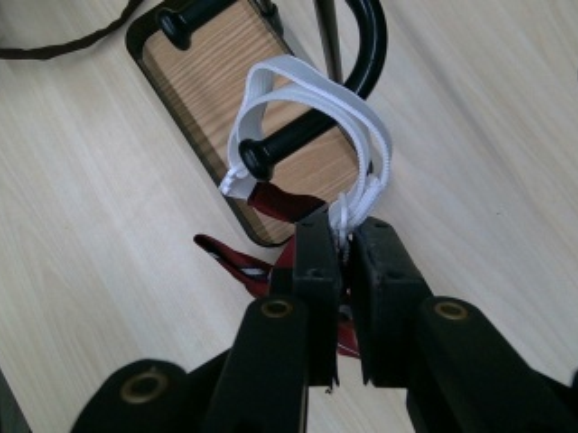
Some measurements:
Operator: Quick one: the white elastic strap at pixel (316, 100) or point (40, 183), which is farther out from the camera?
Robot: Point (40, 183).
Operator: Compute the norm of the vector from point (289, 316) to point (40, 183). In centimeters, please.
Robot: ~32.3 centimeters
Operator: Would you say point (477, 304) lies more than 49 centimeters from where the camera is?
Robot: no
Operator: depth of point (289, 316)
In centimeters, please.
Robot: Somewhere near 7.0 centimeters.
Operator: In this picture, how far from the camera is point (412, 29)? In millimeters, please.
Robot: Approximately 296 millimeters.
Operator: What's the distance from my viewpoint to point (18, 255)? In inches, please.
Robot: About 12.5 inches from the camera.
